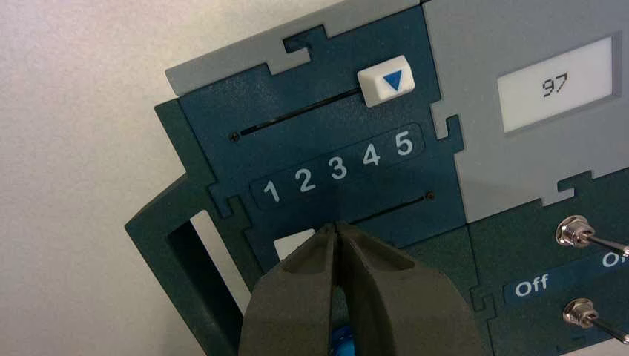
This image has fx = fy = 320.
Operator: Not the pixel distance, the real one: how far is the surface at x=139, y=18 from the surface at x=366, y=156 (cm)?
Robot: It comes to 16.1 centimetres.
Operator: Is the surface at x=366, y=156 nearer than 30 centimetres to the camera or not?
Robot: yes
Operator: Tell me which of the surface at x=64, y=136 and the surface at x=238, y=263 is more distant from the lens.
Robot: The surface at x=64, y=136 is further away.
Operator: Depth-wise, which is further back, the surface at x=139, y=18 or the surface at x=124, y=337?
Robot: That would be the surface at x=124, y=337.
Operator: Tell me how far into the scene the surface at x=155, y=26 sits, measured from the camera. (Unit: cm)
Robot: Around 19.0 centimetres.
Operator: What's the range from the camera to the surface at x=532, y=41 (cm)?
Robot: The depth is 12.5 centimetres.
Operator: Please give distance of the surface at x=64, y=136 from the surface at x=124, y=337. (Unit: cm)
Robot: My estimate is 16.9 centimetres.
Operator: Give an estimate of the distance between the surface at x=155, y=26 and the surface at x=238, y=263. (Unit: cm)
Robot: About 14.9 centimetres, straight-line.
